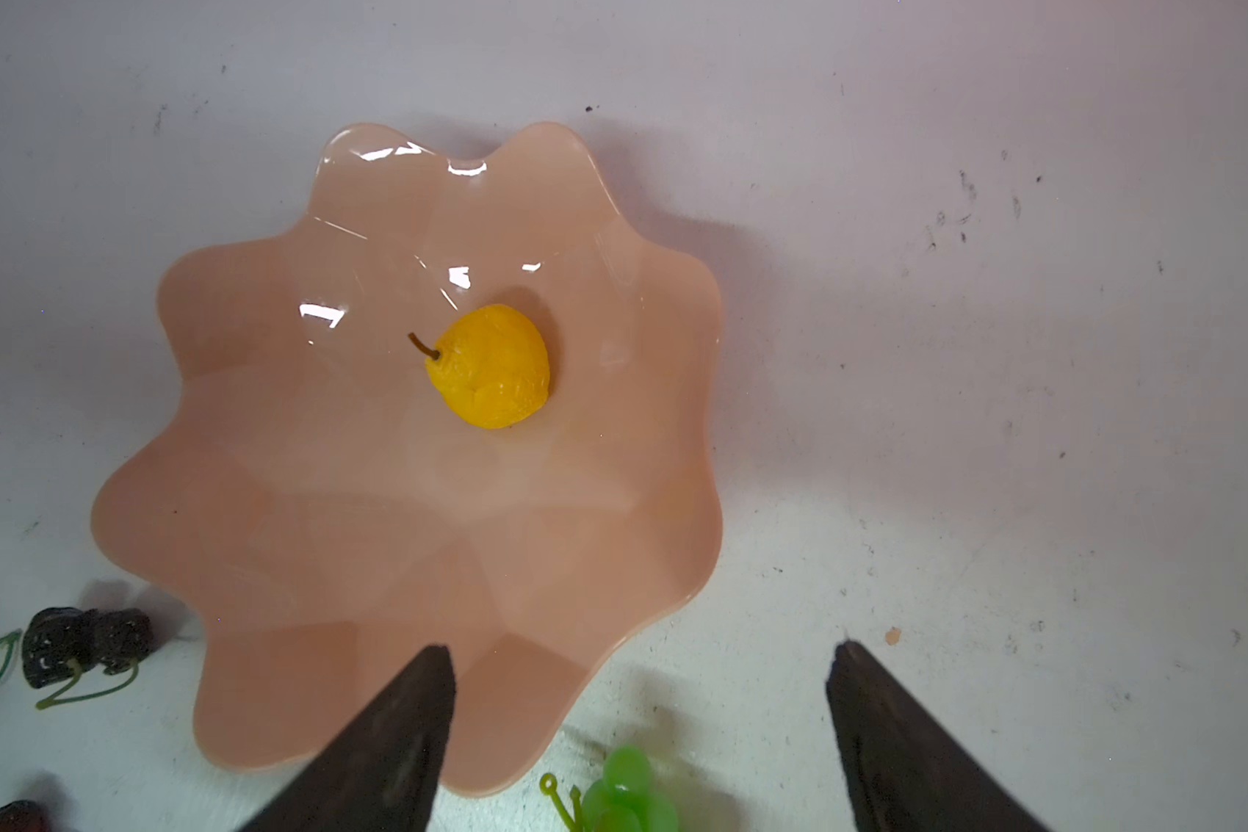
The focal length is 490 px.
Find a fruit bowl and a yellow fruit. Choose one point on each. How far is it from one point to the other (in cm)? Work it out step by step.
Fruit bowl: pixel (270, 485), depth ≈ 23.1 cm
Yellow fruit: pixel (492, 367), depth ≈ 21.7 cm
Offset in the image plane ≈ 11.9 cm
Depth offset = 23.1 − 21.7 = 1.4 cm
Straight-line distance = √(offset in the image plane² + depth offset²) = √(11.9² + 1.4²) = 12.0 cm
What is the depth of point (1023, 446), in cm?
23.7
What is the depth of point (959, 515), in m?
0.23
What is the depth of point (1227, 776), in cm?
20.3
